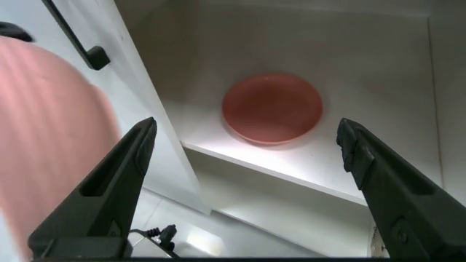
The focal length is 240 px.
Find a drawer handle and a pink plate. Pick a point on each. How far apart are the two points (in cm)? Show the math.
Drawer handle: pixel (96, 58), depth ≈ 25.0 cm
Pink plate: pixel (272, 102), depth ≈ 37.8 cm
Difference in the image plane ≈ 21.1 cm
Depth difference = 37.8 - 25.0 = 12.8 cm
Straight-line distance = √(difference in the image plane² + depth difference²) = √(21.1² + 12.8²) = 24.7 cm
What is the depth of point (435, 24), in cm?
44.7
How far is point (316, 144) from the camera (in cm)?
33.2
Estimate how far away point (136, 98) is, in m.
0.307
